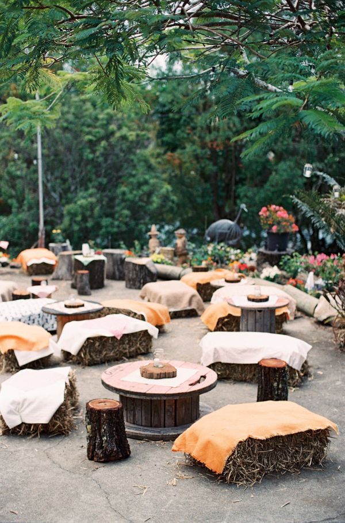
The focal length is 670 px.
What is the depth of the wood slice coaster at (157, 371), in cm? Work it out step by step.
Opposite edges: (140, 371), (176, 371)
Actual size ≈ 39.5 cm
Apparent size = 176 - 140 = 36 px
Depth = focal length · actual size / apparent size = 670 · 39.5 / 36 = 735.1 cm
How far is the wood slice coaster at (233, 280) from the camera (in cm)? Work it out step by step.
Opposite edges: (224, 280), (240, 279)
Actual size ≈ 32.9 cm
Apparent size = √((240 - 224)² + (280 - 279)²) = 16 px
Depth = focal length · actual size / apparent size = 670 · 32.9 / 16 = 1377.7 cm
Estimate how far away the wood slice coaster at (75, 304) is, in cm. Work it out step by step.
Opposite edges: (64, 304), (84, 303)
Actual size ≈ 32.4 cm
Apparent size = √((84 - 64)² + (304 - 303)²) = 20 px
Depth = focal length · actual size / apparent size = 670 · 32.4 / 20 = 1085.4 cm
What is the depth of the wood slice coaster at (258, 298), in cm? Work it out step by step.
Opposite edges: (247, 298), (269, 298)
Actual size ≈ 35.1 cm
Apparent size = 269 - 247 = 22 px
Depth = focal length · actual size / apparent size = 670 · 35.1 / 22 = 1069.0 cm
